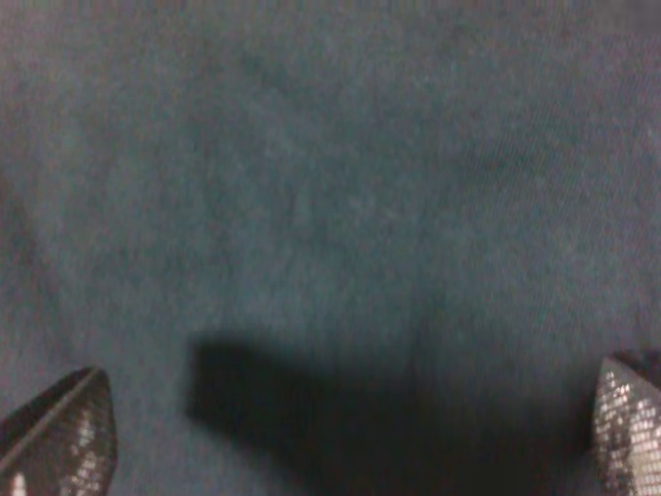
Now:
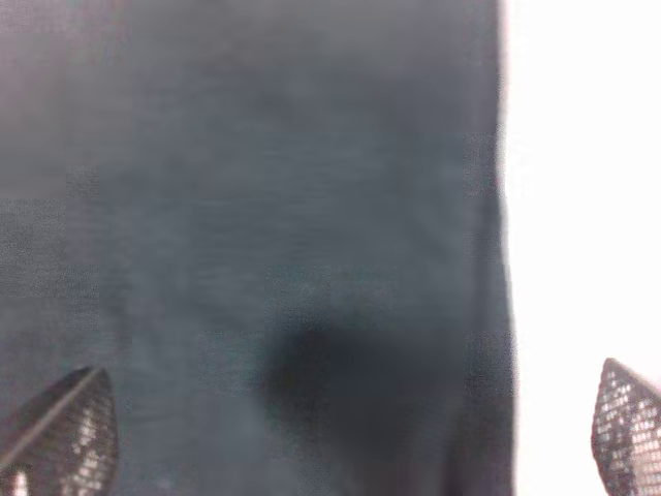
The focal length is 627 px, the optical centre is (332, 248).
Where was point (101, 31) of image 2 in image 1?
out of view
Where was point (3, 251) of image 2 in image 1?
[168, 135]
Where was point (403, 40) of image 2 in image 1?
out of view
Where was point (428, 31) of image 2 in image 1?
out of view
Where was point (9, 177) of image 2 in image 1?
[185, 33]
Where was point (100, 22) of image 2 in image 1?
out of view
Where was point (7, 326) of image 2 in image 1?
[164, 232]
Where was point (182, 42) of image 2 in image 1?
out of view
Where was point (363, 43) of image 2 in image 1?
out of view
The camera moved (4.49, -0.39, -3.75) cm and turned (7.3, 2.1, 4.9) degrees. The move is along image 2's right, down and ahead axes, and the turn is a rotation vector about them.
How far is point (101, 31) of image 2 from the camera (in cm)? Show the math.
Match in image 1: out of view, so can't triangulate
Depth by eye ≈ 14.3 cm
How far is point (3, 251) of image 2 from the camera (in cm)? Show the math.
Match in image 1: (168, 135)
Lens distortion: small
Corrected for the turn = (168, 135) rotated by (-7.3, -2.1, -4.9) degrees = (140, 230)
Disparity in x = 140 − 3 = 137 px
Pixels from centre = 140 − 332 = -192 px
Depth = (focal length × move right − pixels from centre × move ahead) ÷ disparity = (627 × 4.49 − (-192) × (-3.75)) ÷ 137 = (2815.23 − 720) ÷ 137 = 2095.23 ÷ 137 = 15.3 cm
